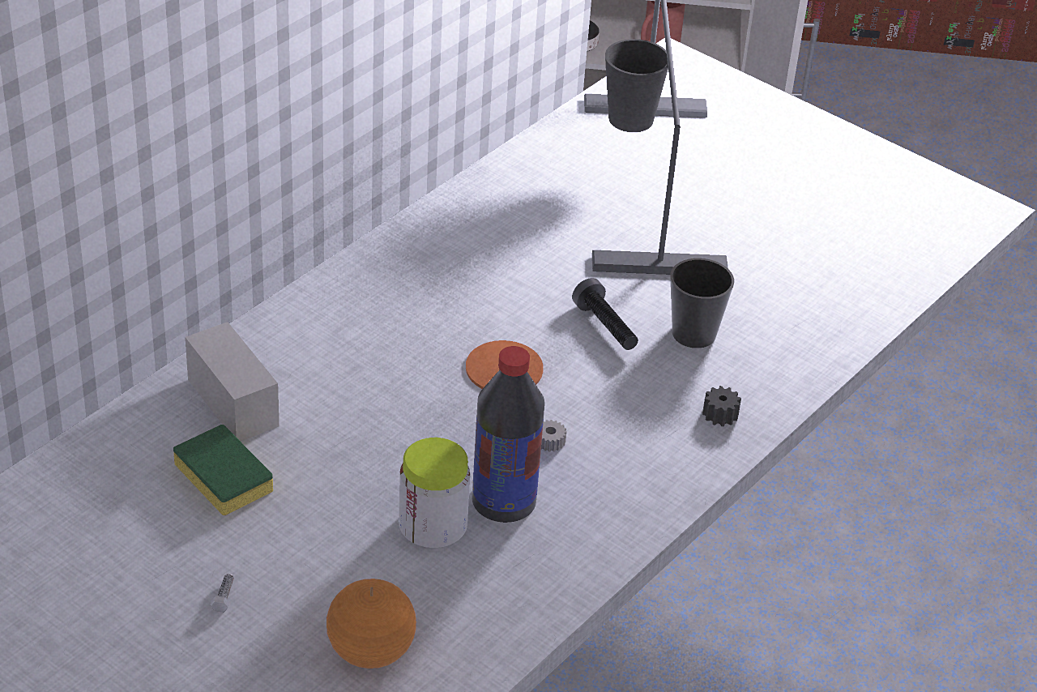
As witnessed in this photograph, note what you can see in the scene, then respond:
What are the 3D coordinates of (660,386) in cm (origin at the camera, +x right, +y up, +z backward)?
(15.7, -4.5, -224.1)

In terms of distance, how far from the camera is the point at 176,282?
7.890ft

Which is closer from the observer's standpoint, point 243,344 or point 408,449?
point 408,449

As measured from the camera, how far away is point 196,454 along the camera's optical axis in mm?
2085

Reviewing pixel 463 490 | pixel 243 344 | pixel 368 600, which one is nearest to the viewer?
pixel 368 600

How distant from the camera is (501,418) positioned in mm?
1981

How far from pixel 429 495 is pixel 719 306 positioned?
451 millimetres

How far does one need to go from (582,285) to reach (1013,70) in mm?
2464

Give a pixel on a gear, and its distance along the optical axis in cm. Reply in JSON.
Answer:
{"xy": [553, 436], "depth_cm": 214.9}

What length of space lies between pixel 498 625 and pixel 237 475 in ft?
1.040

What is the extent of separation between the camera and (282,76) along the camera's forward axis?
238.5 cm

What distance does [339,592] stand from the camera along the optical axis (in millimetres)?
1901

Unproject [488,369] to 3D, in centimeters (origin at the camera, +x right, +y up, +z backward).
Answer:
(-3.3, -2.6, -224.0)

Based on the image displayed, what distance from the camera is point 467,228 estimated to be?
243.8 cm

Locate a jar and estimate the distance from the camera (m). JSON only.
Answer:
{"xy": [434, 493], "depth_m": 1.984}

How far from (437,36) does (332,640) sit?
3.218 ft

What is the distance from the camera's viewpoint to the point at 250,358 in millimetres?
2146

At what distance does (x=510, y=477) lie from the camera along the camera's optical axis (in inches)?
79.88

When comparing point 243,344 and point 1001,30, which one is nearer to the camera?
point 243,344
